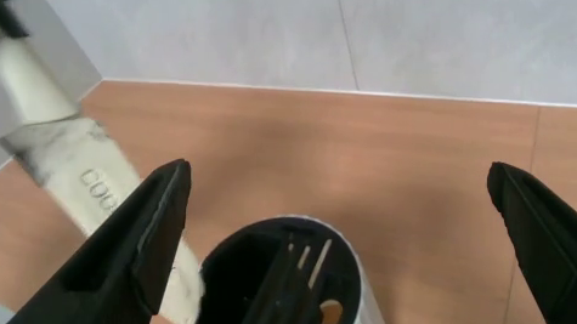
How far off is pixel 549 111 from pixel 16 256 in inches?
35.74

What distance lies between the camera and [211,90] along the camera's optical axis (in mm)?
893

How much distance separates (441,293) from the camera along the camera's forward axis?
432 millimetres

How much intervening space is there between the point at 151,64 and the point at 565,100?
2.727 feet

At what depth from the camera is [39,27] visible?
0.929 metres

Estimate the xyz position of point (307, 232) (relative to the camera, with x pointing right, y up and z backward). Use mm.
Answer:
(16, -57, -314)

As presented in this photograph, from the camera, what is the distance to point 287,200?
23.68 inches

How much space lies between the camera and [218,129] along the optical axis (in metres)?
0.801

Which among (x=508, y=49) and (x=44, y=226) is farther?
(x=44, y=226)

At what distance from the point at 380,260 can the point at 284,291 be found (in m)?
0.235

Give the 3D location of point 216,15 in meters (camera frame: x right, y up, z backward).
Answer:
(-0.129, 0.265, -0.736)

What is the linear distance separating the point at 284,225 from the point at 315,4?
16.71 inches

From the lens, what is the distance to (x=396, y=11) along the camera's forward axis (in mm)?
567

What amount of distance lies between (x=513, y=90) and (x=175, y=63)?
675mm

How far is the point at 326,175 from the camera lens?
24.25 inches

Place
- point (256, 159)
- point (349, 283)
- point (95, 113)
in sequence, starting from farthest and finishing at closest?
point (95, 113) → point (256, 159) → point (349, 283)

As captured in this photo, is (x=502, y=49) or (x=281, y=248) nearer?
(x=281, y=248)

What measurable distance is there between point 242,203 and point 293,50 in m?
0.287

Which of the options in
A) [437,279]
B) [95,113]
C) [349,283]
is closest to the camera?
[349,283]

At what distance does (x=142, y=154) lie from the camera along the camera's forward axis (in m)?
0.815

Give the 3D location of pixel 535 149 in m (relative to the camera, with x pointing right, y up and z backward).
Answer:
(0.335, 0.017, -0.516)

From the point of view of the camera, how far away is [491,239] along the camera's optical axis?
454 mm

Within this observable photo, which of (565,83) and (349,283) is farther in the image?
(565,83)
